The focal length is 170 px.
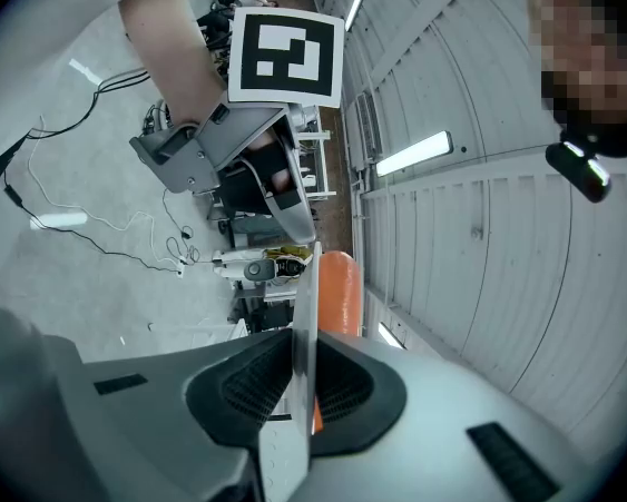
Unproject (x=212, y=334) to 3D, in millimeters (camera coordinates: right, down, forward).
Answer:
(-685, 580, 975)

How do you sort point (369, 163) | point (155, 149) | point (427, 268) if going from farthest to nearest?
point (369, 163) > point (427, 268) > point (155, 149)

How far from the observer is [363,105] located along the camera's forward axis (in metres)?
2.414

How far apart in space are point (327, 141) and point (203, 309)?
3.696 m

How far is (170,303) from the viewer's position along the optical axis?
123.0 cm

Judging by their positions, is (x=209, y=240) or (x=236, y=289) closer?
(x=209, y=240)

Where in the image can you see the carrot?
(340, 294)

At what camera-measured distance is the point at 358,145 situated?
278.7 centimetres

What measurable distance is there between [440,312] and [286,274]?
209.3 centimetres

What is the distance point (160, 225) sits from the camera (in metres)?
1.199

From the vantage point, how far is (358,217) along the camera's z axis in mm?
3119

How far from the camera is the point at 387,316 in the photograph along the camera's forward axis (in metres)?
3.093

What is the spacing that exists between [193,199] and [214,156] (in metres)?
2.339

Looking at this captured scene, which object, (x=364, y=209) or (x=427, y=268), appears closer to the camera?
(x=427, y=268)

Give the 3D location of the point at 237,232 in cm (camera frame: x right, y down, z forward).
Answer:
(-129.9, -32.5, 272.1)

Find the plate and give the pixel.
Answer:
(302, 333)

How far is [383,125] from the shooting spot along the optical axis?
7.597ft

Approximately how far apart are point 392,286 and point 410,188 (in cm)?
170.8

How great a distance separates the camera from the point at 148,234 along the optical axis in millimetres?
1035
